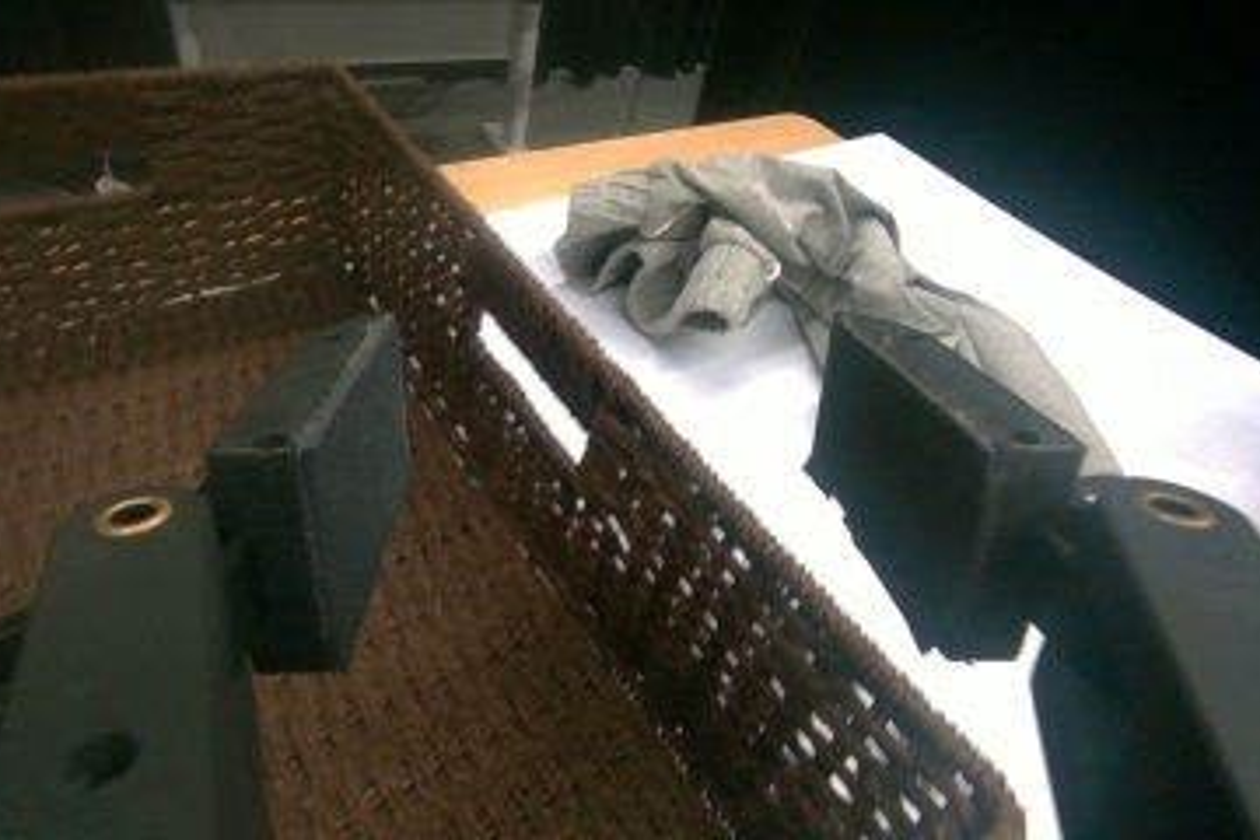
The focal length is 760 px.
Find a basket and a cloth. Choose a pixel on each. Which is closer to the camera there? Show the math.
Basket: pixel (614, 684), depth ≈ 28.0 cm
Cloth: pixel (729, 229), depth ≈ 39.3 cm
Compare the depths: 28.0 < 39.3
Answer: basket
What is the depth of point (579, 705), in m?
0.27
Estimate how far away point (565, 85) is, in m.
2.38
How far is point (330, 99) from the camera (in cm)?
34.6
